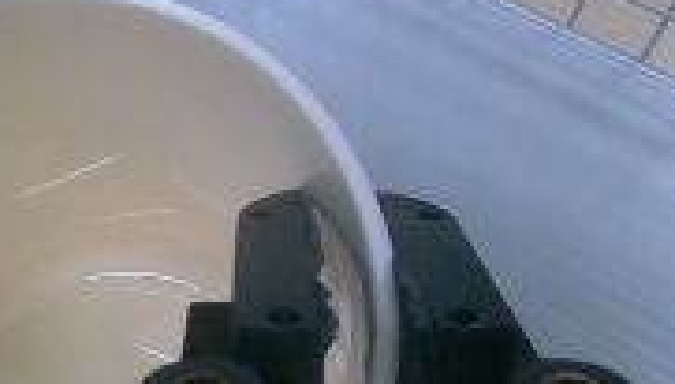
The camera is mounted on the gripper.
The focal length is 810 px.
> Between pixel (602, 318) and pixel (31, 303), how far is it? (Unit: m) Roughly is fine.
0.14 metres
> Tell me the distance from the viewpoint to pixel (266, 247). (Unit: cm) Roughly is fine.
9 centimetres
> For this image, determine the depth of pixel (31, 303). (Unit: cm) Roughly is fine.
18 centimetres
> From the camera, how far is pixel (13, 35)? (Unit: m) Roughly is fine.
0.13 metres
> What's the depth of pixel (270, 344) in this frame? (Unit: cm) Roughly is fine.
8 centimetres
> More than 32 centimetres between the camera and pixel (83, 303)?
nope
